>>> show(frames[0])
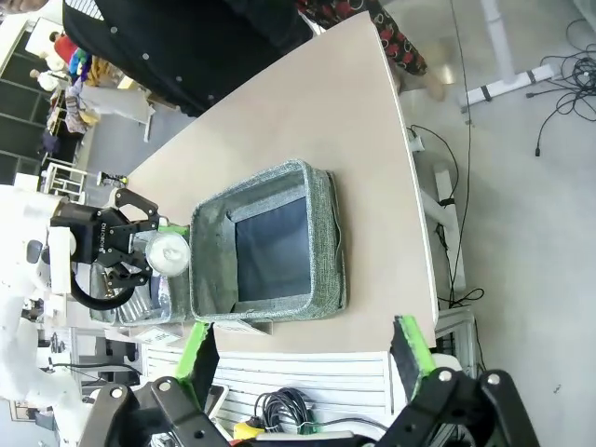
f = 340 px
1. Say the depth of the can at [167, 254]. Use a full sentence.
From the viewpoint of this photo, the can at [167, 254] is 37.9 cm away.
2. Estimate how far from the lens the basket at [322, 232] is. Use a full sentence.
The basket at [322, 232] lies at roughly 45.6 cm from the camera.
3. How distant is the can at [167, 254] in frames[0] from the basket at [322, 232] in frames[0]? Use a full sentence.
Between the basket at [322, 232] in frames[0] and the can at [167, 254] in frames[0], the distance is 20.4 cm.
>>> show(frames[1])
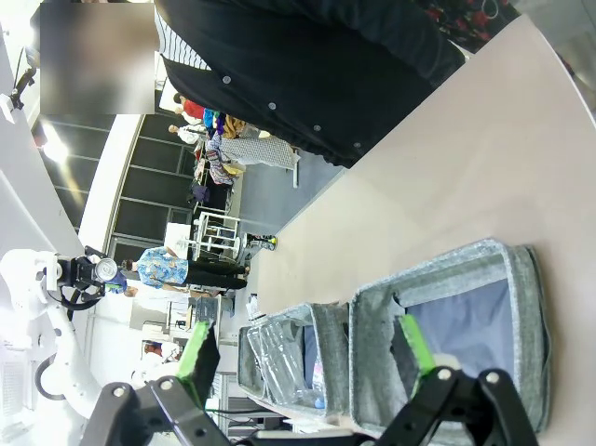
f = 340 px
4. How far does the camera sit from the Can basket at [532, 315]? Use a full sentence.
By my estimate, the Can basket at [532, 315] is 26.3 cm from the camera.
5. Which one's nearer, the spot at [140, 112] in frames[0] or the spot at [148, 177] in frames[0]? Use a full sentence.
When the spot at [140, 112] in frames[0] and the spot at [148, 177] in frames[0] are compared by distance to the camera, the closer is the spot at [148, 177] in frames[0].
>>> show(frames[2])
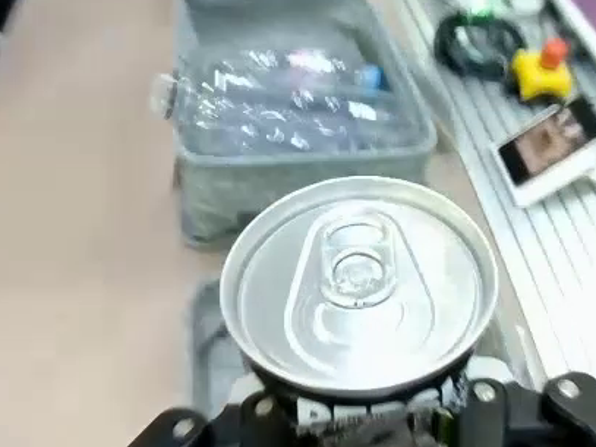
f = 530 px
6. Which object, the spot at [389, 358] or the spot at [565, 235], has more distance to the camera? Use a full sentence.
In terms of distance to the camera, between the spot at [389, 358] and the spot at [565, 235] the larger belongs to the spot at [565, 235].
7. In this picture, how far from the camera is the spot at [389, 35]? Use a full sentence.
In camera coordinates, the spot at [389, 35] has a depth of 52.6 cm.
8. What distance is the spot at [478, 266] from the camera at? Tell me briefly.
The depth of the spot at [478, 266] is 10.1 cm.
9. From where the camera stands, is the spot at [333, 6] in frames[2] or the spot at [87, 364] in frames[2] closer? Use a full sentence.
Of the spot at [333, 6] in frames[2] and the spot at [87, 364] in frames[2], the shallower in depth is the spot at [87, 364] in frames[2].
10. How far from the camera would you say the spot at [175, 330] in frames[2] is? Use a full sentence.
The camera depth at the spot at [175, 330] in frames[2] is 44.2 cm.
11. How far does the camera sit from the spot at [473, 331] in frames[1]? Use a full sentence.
The photo places the spot at [473, 331] in frames[1] at a depth of 37.6 cm.
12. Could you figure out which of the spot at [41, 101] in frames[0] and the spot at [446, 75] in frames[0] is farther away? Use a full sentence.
Ranking the spot at [41, 101] in frames[0] and the spot at [446, 75] in frames[0] by depth, the farther comes out as the spot at [41, 101] in frames[0].
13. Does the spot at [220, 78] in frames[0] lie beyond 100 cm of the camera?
no
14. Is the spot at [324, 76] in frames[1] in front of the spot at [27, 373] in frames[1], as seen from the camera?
yes
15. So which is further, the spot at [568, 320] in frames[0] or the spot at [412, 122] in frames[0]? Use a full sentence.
Comparing how far the spot at [568, 320] in frames[0] and the spot at [412, 122] in frames[0] are from the camera, the farther is the spot at [412, 122] in frames[0].
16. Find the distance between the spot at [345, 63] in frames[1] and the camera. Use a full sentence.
The camera depth at the spot at [345, 63] in frames[1] is 53.7 cm.
